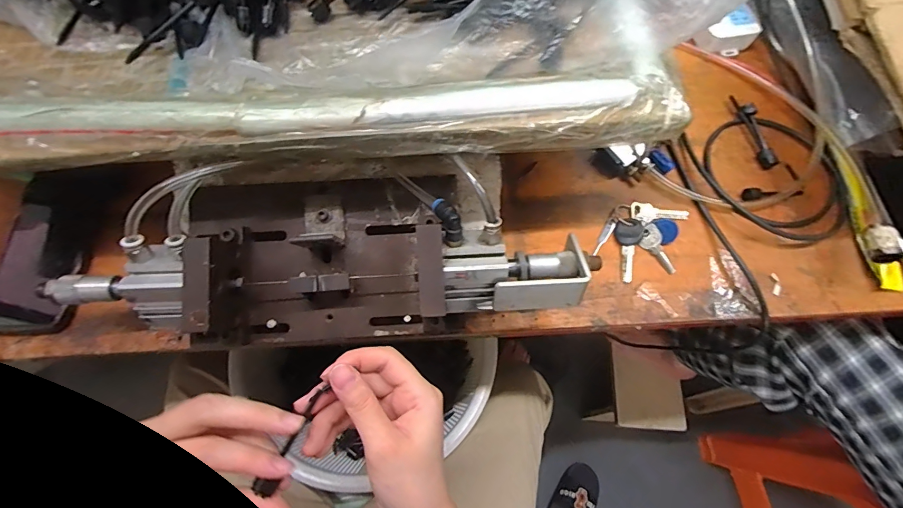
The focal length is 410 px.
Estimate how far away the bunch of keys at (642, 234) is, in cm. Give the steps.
Opposite edges: (591, 253), (689, 213)
Real size ≈ 11.0 cm
Size in the image = √((689 - 591)² + (253 - 213)²) = 106 px
Depth = focal length × real size / size in the image = 410 × 11.0 / 106 = 42.5 cm
